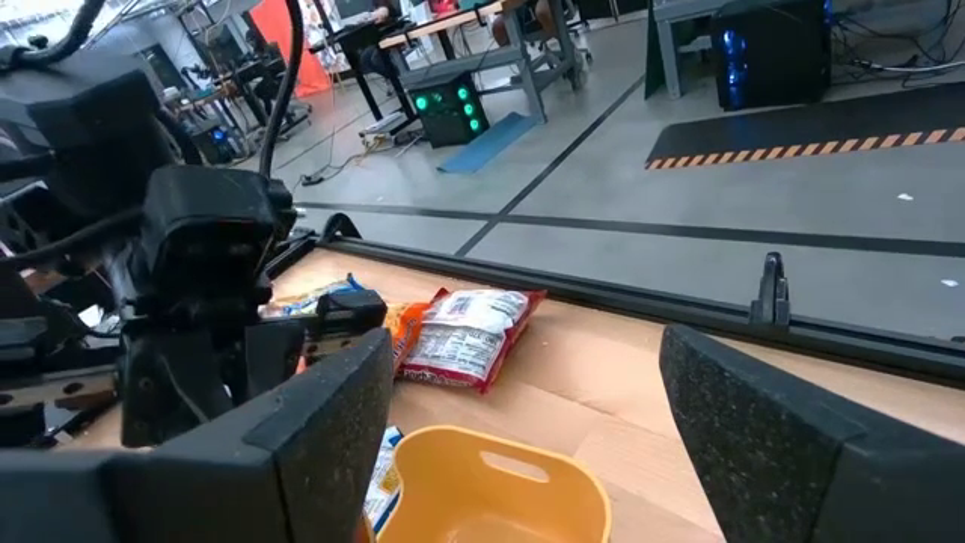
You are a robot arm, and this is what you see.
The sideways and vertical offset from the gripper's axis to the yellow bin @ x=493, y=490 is 3 mm left and 168 mm down.
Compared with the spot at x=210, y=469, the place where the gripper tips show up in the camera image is higher.
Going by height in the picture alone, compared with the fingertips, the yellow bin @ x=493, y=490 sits lower.
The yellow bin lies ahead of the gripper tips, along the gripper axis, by 129 mm.
